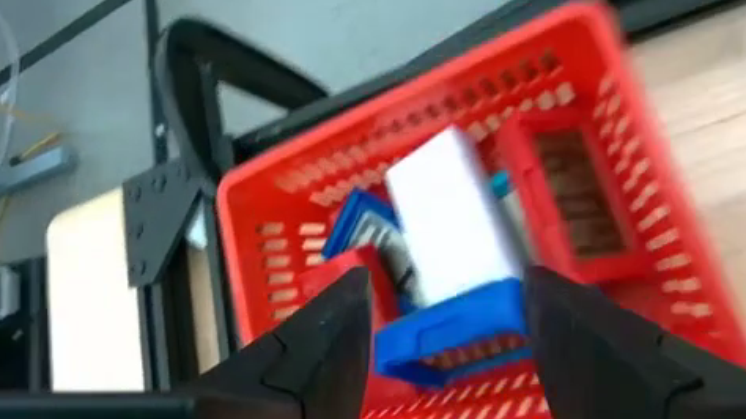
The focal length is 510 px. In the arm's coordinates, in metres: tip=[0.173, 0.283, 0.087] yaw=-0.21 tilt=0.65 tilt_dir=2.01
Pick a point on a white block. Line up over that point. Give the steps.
White block: at (449, 222)
Going straight down, the gripper lands at: (494, 281)
Offset right in the picture ≈ -0.019 m
Offset up in the picture ≈ 0.019 m
Picture right, in the arm's axes = (cos(yaw), sin(yaw)) = (cos(-0.21), sin(-0.21)) = (0.978, -0.208)
Picture up, in the arm's axes = (-sin(yaw), cos(yaw)) = (0.208, 0.978)
Move = offset right * picture right + offset up * picture up = -0.019 * (0.978, -0.208) + 0.019 * (0.208, 0.978) = (-0.015, 0.023) m
Target = tip + move = (0.173, 0.283) + (-0.015, 0.023) = (0.158, 0.306) m
Length of the move = sqrt((-0.015)^2 + 0.023^2) = 0.027 m
Lined up to begin with (within 0.02 m)? 0.027 >= 0.02, so no
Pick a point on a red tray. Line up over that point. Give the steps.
Red tray: at (598, 49)
Going straight down, the gripper lands at: (494, 281)
Offset right in the picture ≈ 0.032 m
Offset up in the picture ≈ 0.062 m
Picture right, in the arm's axes = (cos(yaw), sin(yaw)) = (cos(-0.21), sin(-0.21)) = (0.978, -0.208)
Picture up, in the arm's axes = (-sin(yaw), cos(yaw)) = (0.208, 0.978)
Move = offset right * picture right + offset up * picture up = 0.032 * (0.978, -0.208) + 0.062 * (0.208, 0.978) = (0.044, 0.054) m
Target = tip + move = (0.173, 0.283) + (0.044, 0.054) = (0.217, 0.337) m
Length of the move = sqrt(0.044^2 + 0.054^2) = 0.070 m
Lined up to begin with (within 0.02 m)? 0.070 >= 0.02, so no
